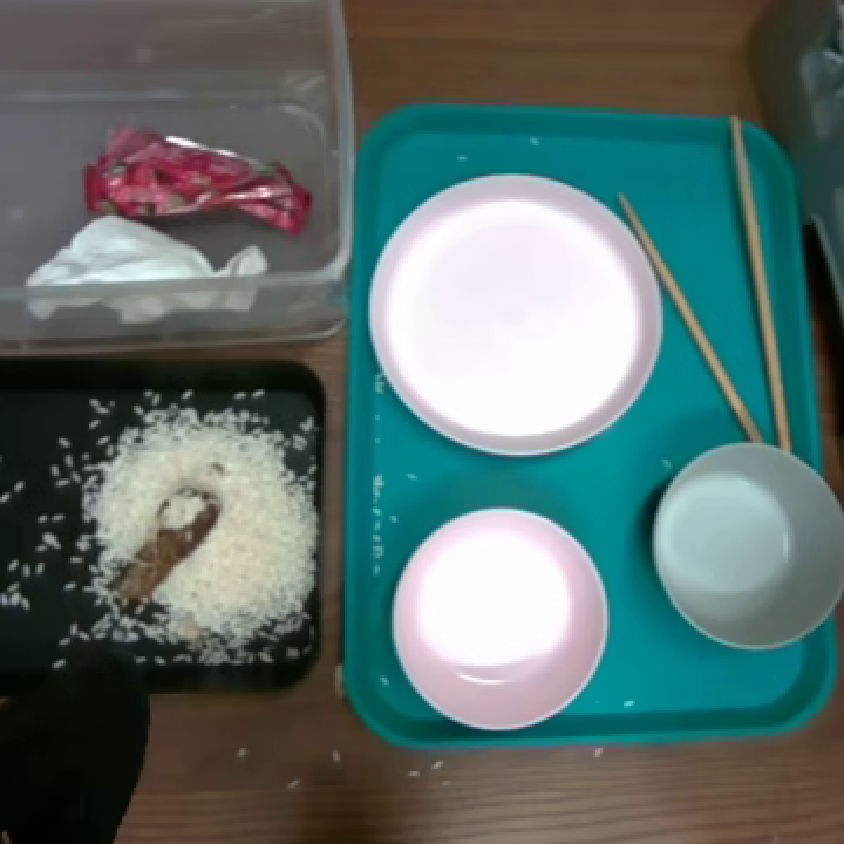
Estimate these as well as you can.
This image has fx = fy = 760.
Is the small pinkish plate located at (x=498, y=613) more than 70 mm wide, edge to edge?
Yes.
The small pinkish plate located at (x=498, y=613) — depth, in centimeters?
Approximately 46 cm.
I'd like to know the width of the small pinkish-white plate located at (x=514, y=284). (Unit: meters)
Approximately 0.18 m.
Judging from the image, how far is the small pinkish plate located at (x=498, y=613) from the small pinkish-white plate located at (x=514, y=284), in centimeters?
Approximately 21 cm.
